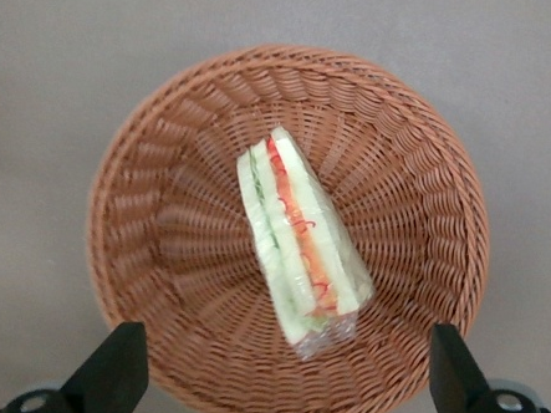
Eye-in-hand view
Was the camera aimed too far right to have the basket seen at x=175, y=95 centred?

yes

Which direction, right or left, would a camera pan that heads toward the basket seen at x=175, y=95?

left

